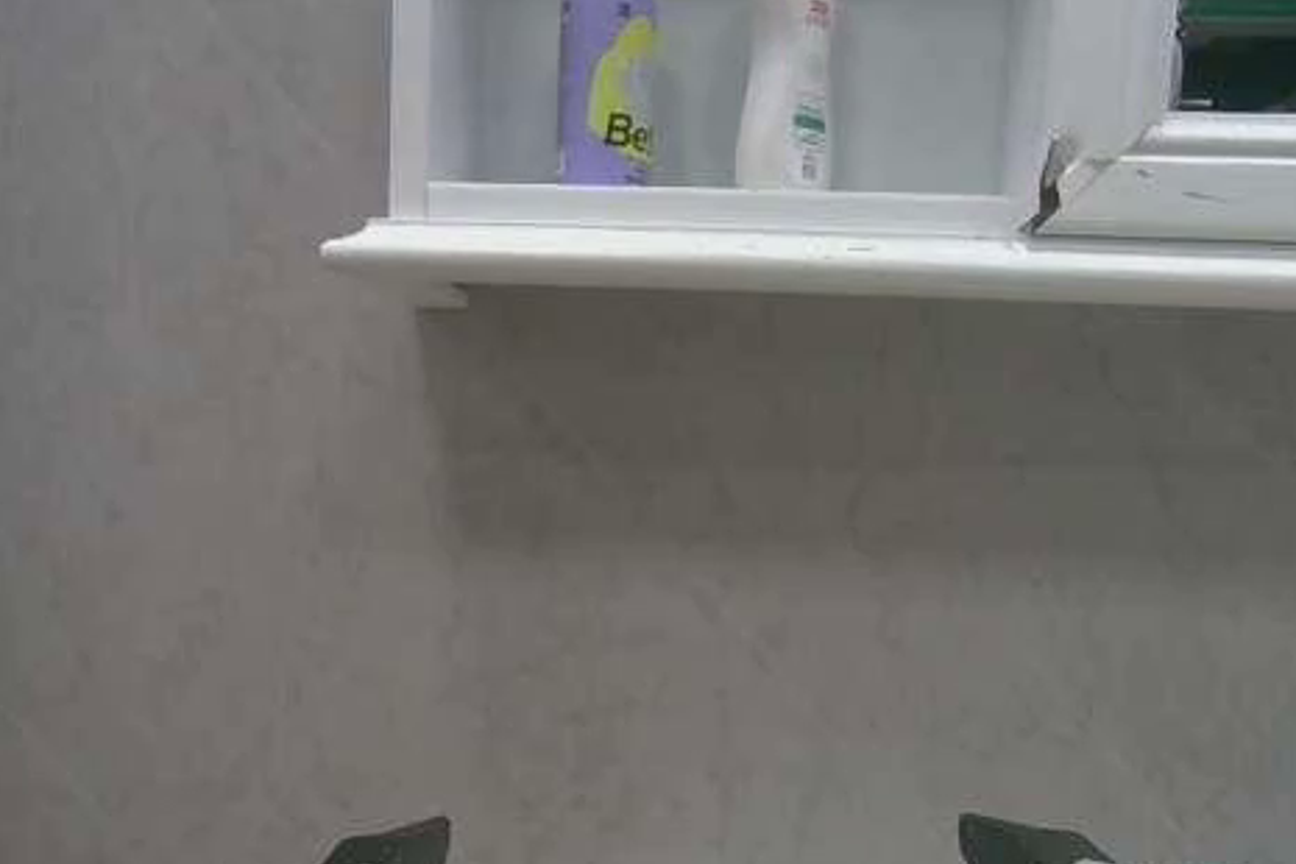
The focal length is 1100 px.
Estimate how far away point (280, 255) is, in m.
0.594
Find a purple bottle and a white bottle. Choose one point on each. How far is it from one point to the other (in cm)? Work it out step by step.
Purple bottle: at (606, 20), depth ~ 50.7 cm
White bottle: at (787, 126), depth ~ 50.4 cm
Offset across the image ~ 9.8 cm
Depth offset = 50.7 - 50.4 = 0.3 cm
Distance = sqrt(offset across the image**2 + depth offset**2) = sqrt(9.8**2 + 0.3**2) = 9.8 cm
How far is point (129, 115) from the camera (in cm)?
59.2
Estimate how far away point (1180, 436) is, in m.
0.562
